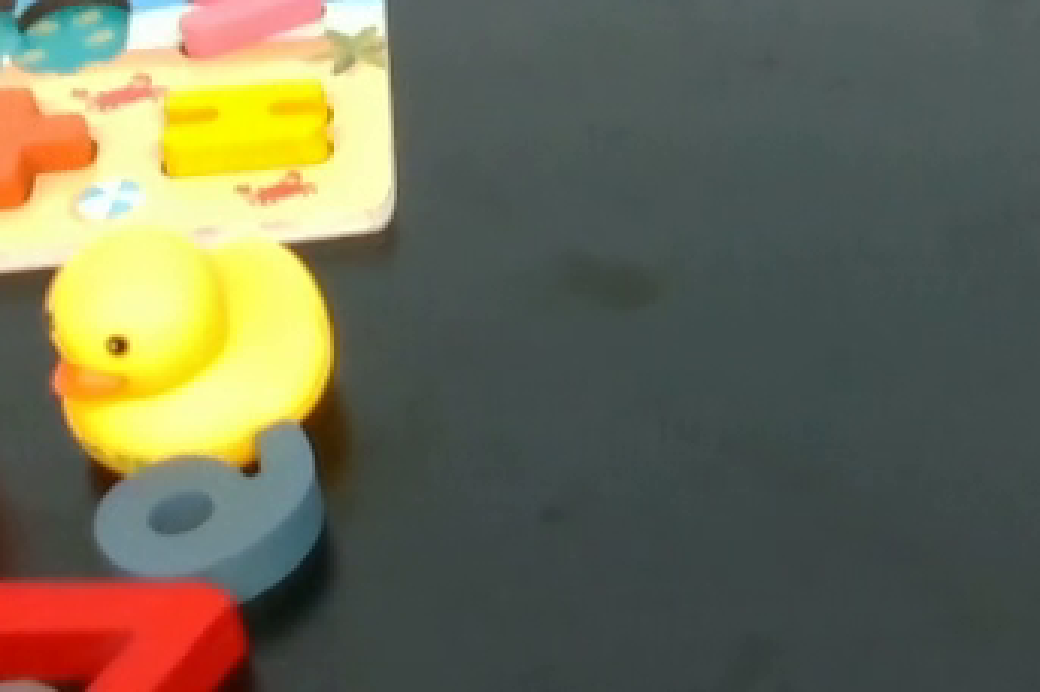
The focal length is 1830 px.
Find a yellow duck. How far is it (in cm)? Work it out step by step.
Position in the image: (189, 347)
Opposite edges: (58, 352), (328, 338)
Apparent size = sqrt((328 - 58)^2 + (352 - 338)^2) = 270 px
Real size ≈ 4.3 cm
Depth = focal length * real size / apparent size = 1830 * 4.3 / 270 = 29.1 cm
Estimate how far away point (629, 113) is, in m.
0.394
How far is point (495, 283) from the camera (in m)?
0.350
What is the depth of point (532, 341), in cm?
33.8
